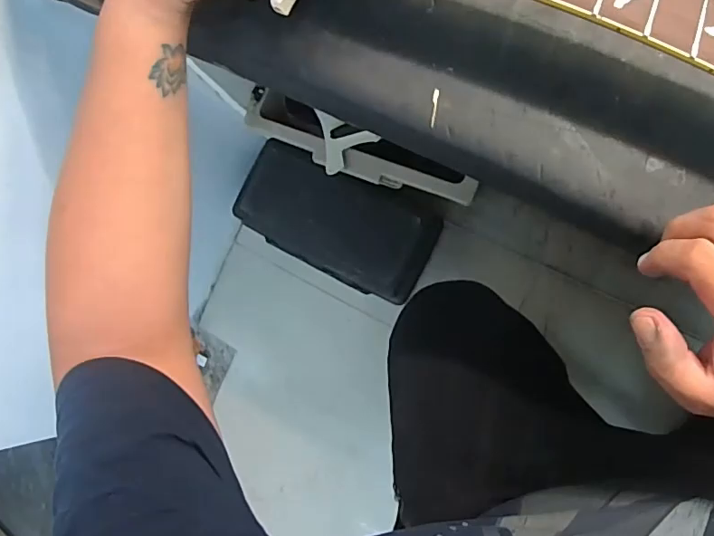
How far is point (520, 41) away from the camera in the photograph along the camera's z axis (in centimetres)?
31.0

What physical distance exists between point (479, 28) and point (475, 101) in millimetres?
50

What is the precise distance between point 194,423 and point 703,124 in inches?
14.12

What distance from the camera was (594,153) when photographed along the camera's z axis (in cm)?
29.8

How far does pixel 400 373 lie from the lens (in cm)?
58.4

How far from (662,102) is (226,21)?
0.298 m

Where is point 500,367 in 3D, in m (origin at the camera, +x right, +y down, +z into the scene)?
(0.140, 0.101, 0.537)

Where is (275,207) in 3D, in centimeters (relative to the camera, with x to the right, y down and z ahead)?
(-14.2, -10.2, 95.4)

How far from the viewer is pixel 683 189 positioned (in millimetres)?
285

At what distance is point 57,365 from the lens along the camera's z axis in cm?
32.5

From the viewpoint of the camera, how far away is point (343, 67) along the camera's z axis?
1.088 feet

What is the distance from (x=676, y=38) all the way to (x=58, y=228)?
364mm

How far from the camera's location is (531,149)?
1.007 ft

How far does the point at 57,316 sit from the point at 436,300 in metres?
0.403

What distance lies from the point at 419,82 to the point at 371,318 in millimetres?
795

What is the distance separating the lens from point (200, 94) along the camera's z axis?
88.5 cm

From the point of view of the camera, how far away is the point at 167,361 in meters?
0.334

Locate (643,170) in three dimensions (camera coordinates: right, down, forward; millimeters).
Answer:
(167, -57, 291)
